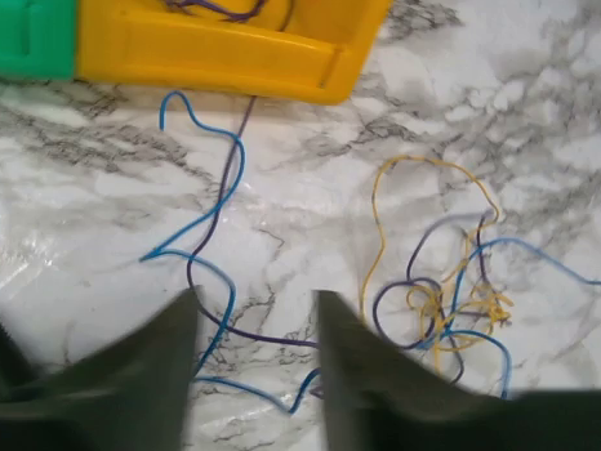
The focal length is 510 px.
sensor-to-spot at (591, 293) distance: 0.353 meters
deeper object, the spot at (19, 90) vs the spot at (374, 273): the spot at (374, 273)
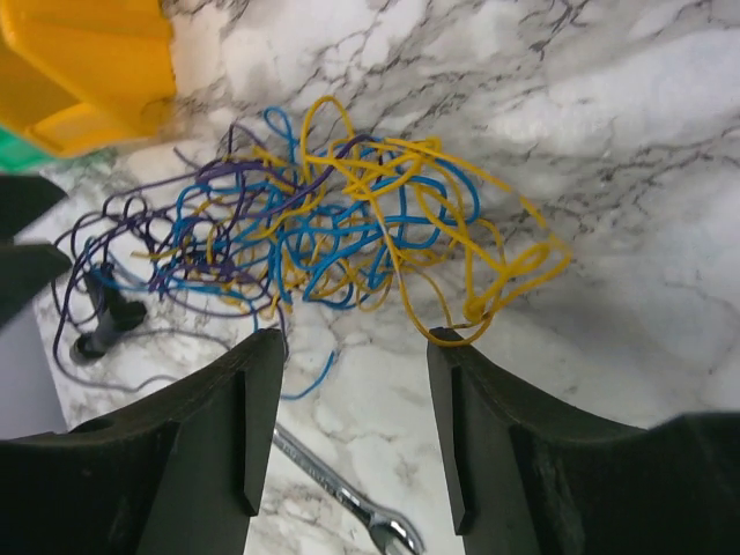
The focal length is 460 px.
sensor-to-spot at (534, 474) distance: 0.057 meters
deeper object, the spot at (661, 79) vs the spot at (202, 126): the spot at (202, 126)
